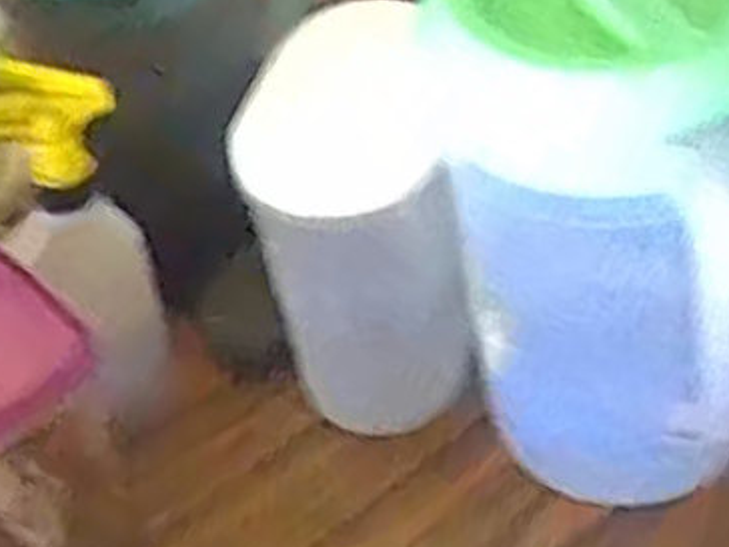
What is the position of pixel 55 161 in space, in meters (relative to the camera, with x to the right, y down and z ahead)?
(-0.135, -0.050, 0.572)

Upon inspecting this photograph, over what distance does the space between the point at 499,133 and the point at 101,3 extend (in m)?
0.218

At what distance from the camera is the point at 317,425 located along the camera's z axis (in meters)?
0.692

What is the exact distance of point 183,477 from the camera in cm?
68.2

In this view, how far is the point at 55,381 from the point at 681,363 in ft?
0.841

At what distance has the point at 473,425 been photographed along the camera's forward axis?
2.229 feet

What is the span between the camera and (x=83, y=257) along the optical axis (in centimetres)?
68.6

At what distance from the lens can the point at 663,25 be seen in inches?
18.34

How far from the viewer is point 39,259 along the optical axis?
0.682 m

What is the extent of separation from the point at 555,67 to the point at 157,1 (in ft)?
0.735

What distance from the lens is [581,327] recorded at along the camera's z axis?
1.779 ft

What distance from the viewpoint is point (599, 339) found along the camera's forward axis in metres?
0.541

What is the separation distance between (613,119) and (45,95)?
0.807 ft

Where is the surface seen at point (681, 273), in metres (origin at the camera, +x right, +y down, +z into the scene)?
(0.119, 0.000, 0.483)

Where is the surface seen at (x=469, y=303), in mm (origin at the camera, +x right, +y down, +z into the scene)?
(48, 13, 584)

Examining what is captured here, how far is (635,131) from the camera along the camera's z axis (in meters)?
0.462

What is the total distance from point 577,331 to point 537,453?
0.104m
